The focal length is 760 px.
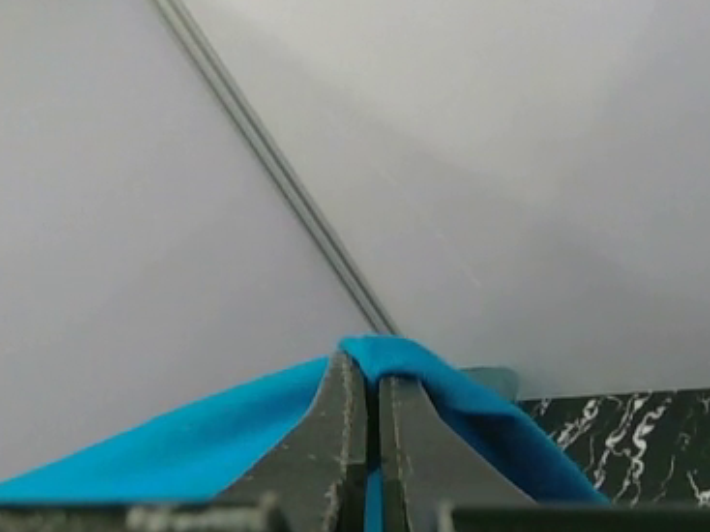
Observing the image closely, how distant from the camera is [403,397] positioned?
0.114 meters

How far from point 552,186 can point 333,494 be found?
3.023 feet

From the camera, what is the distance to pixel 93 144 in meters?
1.048

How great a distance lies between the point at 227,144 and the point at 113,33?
0.224 m

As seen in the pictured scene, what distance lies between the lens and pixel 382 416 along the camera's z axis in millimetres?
110

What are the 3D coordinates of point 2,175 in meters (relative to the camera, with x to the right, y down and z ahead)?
(-0.444, -0.115, 0.969)

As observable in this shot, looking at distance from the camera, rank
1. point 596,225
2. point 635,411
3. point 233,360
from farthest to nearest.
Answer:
point 233,360
point 635,411
point 596,225

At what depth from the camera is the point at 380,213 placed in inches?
45.91

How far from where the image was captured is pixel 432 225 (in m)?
1.118

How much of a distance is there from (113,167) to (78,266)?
0.149 metres

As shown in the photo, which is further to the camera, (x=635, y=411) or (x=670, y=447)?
(x=635, y=411)

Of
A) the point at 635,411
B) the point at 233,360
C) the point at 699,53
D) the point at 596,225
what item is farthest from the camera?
the point at 233,360

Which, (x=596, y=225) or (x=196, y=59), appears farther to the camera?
(x=196, y=59)

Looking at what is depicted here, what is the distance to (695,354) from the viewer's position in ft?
3.253

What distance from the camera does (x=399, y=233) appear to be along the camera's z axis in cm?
116.6

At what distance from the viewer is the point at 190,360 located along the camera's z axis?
3.568 ft

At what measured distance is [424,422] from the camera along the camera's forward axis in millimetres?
103

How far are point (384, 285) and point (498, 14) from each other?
533 mm

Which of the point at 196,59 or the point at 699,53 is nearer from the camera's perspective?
the point at 699,53

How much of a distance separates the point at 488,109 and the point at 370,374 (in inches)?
33.65

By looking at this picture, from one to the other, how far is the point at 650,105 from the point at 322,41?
0.438 meters

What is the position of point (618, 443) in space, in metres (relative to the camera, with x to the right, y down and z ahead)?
(0.360, 0.243, 1.019)

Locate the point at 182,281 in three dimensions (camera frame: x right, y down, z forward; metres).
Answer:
(-0.247, 0.023, 1.101)
